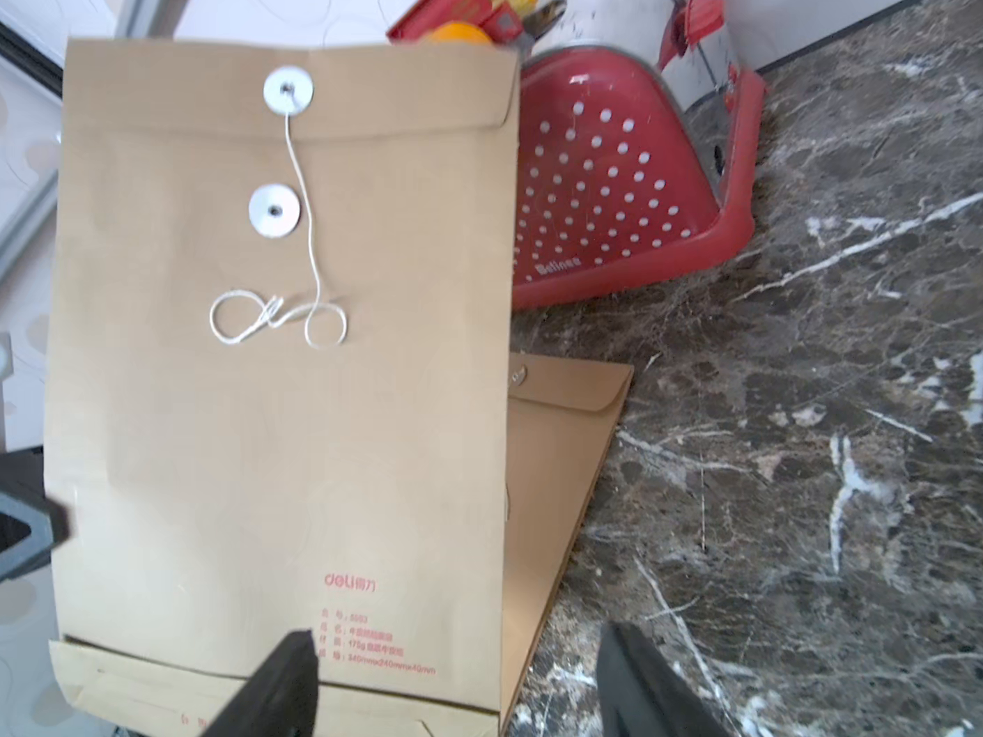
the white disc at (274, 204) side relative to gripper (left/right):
Left.
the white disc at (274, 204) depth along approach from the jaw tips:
14.8 cm.
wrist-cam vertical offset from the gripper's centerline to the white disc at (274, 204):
Up by 6.2 cm.
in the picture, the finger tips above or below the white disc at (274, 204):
Below.
